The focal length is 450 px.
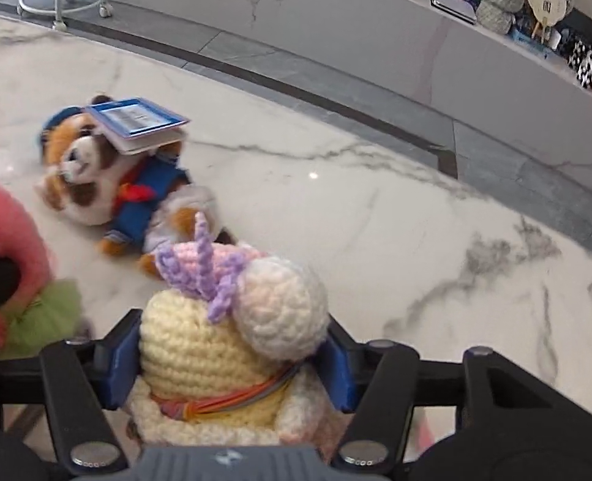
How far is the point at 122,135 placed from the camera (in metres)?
0.210

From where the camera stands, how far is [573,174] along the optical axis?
4.409ft

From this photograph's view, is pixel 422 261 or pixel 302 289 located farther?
pixel 422 261

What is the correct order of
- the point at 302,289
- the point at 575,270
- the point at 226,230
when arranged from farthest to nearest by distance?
1. the point at 575,270
2. the point at 226,230
3. the point at 302,289

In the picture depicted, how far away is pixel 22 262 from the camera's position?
5.71 inches

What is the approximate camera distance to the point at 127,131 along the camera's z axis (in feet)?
0.693

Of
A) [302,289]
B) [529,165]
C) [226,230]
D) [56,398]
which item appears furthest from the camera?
[529,165]

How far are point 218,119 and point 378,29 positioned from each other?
1027mm

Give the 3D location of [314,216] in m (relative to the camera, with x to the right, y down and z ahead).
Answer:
(0.013, -0.016, 0.318)

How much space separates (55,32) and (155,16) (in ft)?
3.462

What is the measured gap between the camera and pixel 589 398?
0.282 metres

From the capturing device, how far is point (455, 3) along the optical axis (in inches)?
47.66

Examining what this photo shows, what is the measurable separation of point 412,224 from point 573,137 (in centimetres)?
126.1

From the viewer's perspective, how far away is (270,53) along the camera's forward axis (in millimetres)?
1307

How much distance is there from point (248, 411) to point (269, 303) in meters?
0.030

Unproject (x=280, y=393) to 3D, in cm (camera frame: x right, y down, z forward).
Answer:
(-0.3, 3.8, 11.0)

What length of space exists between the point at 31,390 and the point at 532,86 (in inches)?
56.55

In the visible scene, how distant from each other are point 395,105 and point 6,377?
134.0cm

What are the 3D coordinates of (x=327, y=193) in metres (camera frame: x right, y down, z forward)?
(0.024, -0.035, 0.338)

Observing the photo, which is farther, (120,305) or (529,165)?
(529,165)

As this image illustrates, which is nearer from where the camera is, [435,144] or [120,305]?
[120,305]

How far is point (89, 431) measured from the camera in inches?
2.42

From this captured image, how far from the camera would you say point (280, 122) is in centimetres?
38.1
